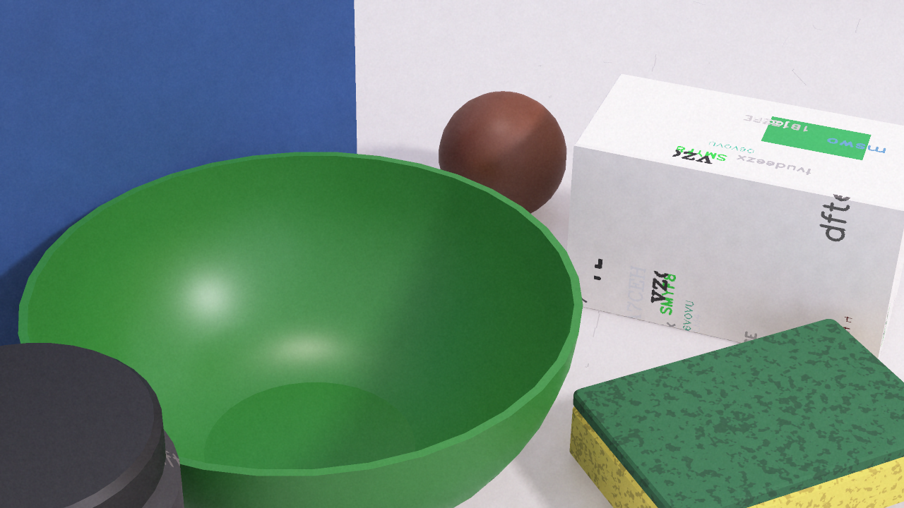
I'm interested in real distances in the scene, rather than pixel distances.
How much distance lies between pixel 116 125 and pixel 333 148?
111 millimetres

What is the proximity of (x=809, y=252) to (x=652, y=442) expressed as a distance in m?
0.114

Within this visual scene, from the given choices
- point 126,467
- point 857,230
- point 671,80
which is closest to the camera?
point 126,467

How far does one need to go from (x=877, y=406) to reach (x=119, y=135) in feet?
0.950

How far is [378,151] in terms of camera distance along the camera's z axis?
78.6cm

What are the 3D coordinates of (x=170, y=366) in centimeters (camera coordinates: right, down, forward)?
(-10.6, 4.2, 61.7)

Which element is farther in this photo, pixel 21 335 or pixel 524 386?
pixel 524 386

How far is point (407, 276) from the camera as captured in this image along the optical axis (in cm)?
64.1

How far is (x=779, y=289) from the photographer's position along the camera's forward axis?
2.102 ft

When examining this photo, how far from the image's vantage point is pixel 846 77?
2.811 ft

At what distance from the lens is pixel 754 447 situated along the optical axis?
56.2cm

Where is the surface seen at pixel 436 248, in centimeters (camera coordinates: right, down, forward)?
(-0.6, -0.2, 63.6)

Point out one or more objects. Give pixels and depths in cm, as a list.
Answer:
- bowl (322, 325): 64.3 cm

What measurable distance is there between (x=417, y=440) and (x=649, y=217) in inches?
5.12

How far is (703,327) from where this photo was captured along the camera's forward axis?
2.175 ft

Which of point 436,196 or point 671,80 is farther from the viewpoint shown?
point 671,80

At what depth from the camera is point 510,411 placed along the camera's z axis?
1.663 feet

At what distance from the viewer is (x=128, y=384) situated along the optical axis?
17.13 inches
